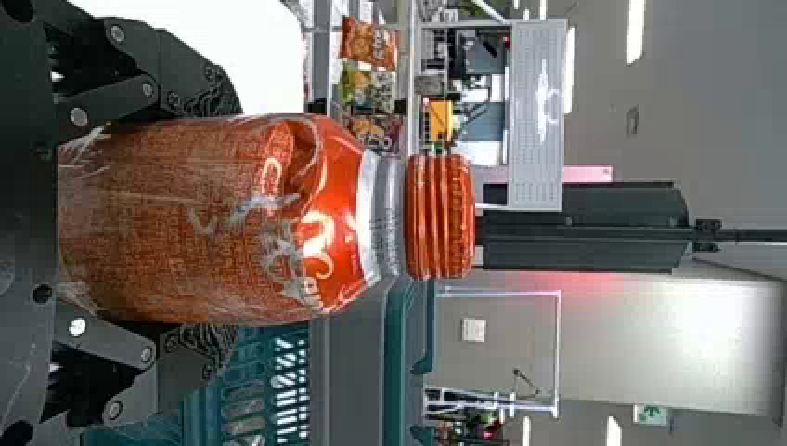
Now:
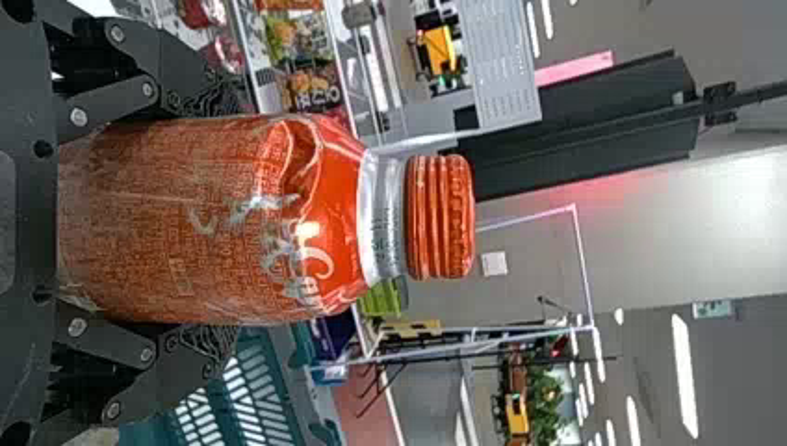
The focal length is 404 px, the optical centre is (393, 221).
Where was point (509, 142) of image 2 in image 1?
[530, 223]
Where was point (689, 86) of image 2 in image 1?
[683, 215]
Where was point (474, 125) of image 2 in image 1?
[501, 202]
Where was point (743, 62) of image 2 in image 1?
[708, 203]
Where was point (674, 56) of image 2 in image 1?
[673, 187]
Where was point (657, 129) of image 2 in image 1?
[654, 242]
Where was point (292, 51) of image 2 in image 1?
[361, 97]
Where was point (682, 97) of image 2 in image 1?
[676, 222]
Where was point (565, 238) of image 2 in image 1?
[543, 320]
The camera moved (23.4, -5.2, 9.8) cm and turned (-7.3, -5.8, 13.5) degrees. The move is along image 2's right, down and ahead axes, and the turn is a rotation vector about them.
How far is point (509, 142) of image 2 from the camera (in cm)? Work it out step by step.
Match in image 1: (530, 223)
Lens distortion: small
With the camera's turn undone = (530, 223) rotated by (7.3, 5.8, -13.5) degrees = (569, 132)
Parallax in x = 569 − 509 = 60 px
Pixels from centre = 569 − 393 = 176 px
Depth = (focal length × move right − pixels from centre × move ahead) / parallax = (404 × 23.4 − 176 × 9.8) / 60 = (9453.6 − 1724.8) / 60 = 7728.8 / 60 = 128.8 cm
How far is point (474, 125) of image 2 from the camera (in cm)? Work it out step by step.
Match in image 1: (501, 202)
Lens distortion: small
With the camera's turn undone = (501, 202) rotated by (7.3, 5.8, -13.5) degrees = (534, 118)
Parallax in x = 534 − 474 = 60 px
Pixels from centre = 534 − 393 = 141 px
Depth = (focal length × move right − pixels from centre × move ahead) / parallax = (404 × 23.4 − 141 × 9.8) / 60 = (9453.6 − 1381.8) / 60 = 8071.8 / 60 = 134.5 cm
